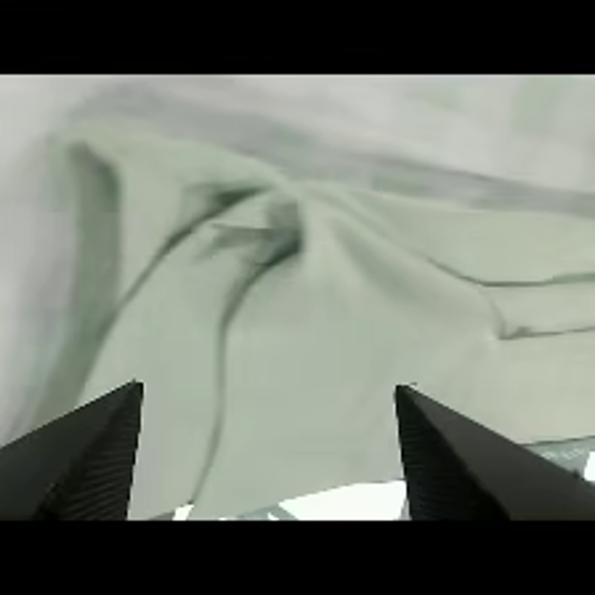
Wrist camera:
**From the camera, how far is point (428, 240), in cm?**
It's roughly 34.9cm from the lens.

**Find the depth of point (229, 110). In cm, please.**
The depth is 26.9cm.

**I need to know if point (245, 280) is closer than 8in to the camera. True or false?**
False

